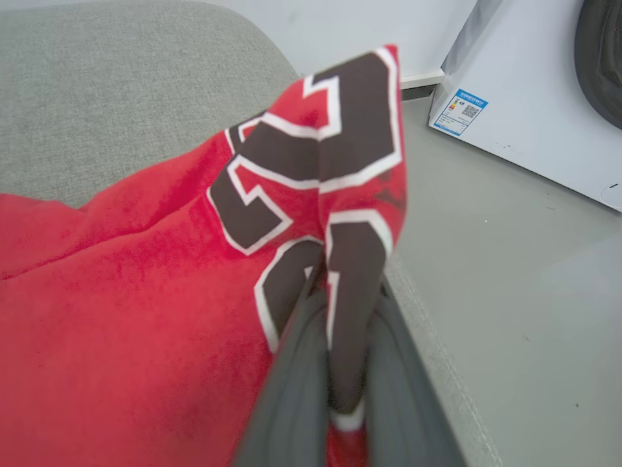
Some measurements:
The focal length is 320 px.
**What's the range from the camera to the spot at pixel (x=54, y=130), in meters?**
0.191 m.

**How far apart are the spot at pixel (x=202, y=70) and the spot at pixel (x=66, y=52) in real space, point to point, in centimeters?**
9.0 cm.

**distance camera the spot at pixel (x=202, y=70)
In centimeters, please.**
24.6 cm.

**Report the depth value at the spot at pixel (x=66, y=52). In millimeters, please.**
228 mm.

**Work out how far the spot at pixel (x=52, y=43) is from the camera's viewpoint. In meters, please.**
0.231 m.

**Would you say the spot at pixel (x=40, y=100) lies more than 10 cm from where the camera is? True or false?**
True.

